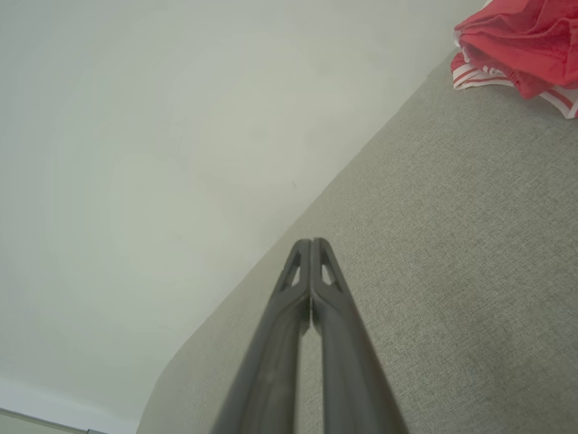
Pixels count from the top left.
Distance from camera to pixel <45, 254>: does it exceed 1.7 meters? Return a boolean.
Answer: False
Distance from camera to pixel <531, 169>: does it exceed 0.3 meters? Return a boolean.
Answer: False
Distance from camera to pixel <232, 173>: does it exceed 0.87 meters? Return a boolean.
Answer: False
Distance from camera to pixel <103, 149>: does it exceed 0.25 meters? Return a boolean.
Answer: True
